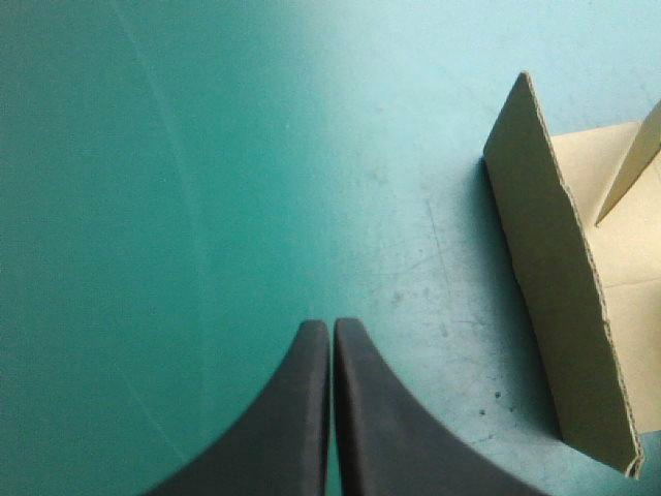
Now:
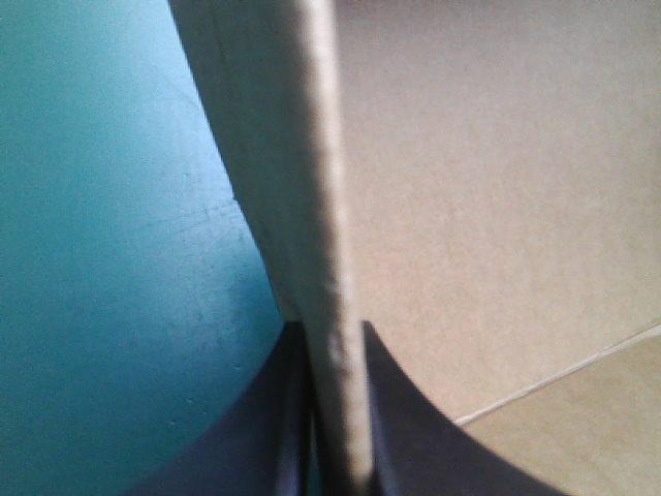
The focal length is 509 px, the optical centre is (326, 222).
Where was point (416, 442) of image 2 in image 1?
on the gripper
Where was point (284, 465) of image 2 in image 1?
on the gripper
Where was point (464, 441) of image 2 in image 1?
on the gripper
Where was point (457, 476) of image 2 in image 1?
on the gripper
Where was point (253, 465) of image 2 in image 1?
on the gripper
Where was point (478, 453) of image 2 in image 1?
on the gripper
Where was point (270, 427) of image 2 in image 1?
on the gripper
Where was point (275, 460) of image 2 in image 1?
on the gripper
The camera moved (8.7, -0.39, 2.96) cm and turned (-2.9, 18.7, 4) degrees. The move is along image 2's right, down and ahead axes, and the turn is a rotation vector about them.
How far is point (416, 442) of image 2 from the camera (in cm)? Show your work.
In image 1: it moves with the camera, so can't triangulate
Depth by eye: about 7.0 cm
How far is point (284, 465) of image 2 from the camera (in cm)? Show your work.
In image 1: it moves with the camera, so can't triangulate
Depth by eye: about 6.4 cm
